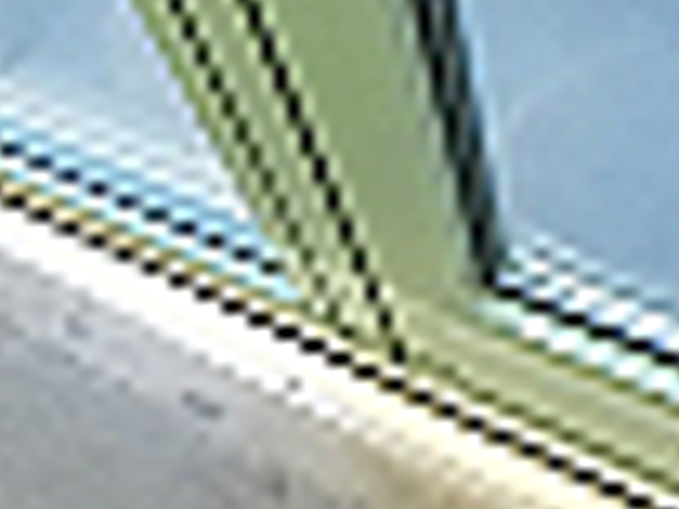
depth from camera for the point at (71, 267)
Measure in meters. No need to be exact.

1.41 m

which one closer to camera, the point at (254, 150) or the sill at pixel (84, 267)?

the point at (254, 150)

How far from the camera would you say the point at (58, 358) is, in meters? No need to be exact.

1.36 m

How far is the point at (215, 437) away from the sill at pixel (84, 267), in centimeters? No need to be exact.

28 cm

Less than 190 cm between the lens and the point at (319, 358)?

yes

